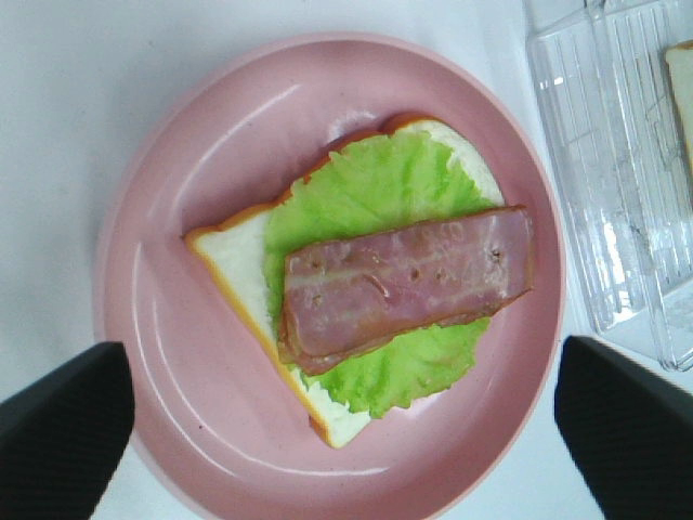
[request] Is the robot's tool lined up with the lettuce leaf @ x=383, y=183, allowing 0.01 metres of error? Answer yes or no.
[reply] No
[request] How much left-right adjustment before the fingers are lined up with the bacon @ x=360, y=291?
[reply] Right: 0.008 metres
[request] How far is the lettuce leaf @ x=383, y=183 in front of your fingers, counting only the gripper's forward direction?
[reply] 0.112 metres
